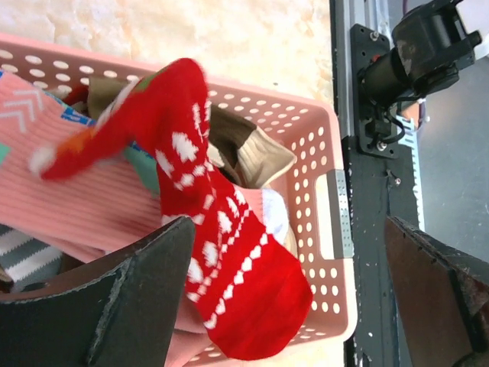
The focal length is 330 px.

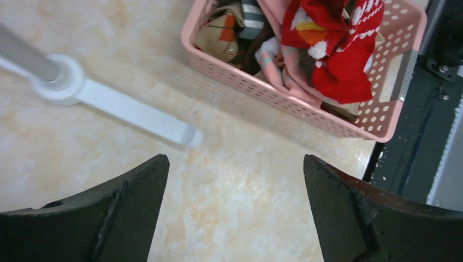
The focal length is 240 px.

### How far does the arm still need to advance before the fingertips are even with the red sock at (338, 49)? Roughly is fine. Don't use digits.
fourteen centimetres

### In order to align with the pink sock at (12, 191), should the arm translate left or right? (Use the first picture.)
left

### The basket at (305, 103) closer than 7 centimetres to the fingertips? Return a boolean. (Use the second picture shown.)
false

